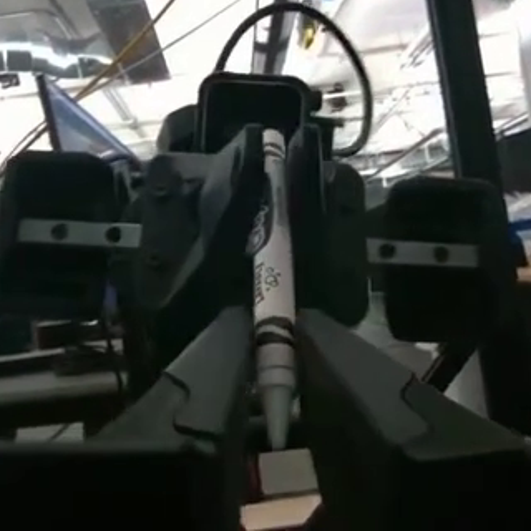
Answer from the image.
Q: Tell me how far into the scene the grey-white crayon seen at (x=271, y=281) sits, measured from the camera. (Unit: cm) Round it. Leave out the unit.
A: 11
